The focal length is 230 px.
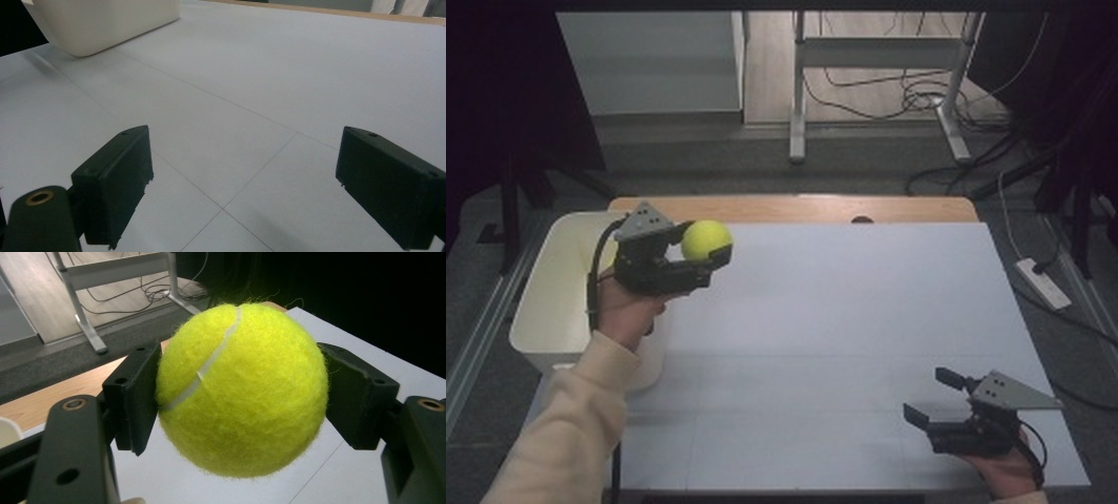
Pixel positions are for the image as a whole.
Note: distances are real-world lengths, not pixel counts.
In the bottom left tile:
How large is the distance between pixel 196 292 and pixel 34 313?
4.394 ft

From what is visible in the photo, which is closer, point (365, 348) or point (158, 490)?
point (158, 490)

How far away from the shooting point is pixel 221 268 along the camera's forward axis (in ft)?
6.006

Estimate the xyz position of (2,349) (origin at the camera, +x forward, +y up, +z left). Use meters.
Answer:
(1.354, 0.174, 1.315)

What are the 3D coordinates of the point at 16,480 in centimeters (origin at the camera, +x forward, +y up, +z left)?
(6.4, -2.9, 5.8)

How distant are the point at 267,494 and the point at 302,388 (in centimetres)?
25.2

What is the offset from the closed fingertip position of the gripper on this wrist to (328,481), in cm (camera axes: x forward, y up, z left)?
(19.1, -14.1, -13.4)

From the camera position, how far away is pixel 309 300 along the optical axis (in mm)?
1367

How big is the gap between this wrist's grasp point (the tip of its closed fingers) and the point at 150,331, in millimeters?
1715

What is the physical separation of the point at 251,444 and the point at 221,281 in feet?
6.585

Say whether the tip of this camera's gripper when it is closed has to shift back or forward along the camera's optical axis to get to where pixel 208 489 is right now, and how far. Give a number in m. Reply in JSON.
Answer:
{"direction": "forward", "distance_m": 0.172}

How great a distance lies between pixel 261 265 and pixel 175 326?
76.4 cm

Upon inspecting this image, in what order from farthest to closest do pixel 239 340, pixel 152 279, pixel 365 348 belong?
1. pixel 152 279
2. pixel 365 348
3. pixel 239 340

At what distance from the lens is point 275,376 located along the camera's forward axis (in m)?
0.072

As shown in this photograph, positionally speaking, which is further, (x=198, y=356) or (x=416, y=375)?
(x=416, y=375)

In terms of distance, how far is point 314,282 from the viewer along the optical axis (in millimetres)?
1290

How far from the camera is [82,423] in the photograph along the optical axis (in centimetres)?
6.3

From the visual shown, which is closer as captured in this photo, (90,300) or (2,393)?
(2,393)

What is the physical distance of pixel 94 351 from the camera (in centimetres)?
148.5

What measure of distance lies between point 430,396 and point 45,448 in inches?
22.53

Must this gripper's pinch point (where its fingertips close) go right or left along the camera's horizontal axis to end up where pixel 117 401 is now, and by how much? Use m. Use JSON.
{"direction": "left", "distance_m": 0.039}

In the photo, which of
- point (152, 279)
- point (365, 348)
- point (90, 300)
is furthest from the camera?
point (152, 279)

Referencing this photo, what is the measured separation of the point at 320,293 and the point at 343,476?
1219mm

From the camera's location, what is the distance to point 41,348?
1472 mm

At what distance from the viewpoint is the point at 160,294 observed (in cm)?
214.2

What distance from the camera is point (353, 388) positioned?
8.1 centimetres

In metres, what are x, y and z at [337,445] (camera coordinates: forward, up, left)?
(0.338, -0.101, -0.171)
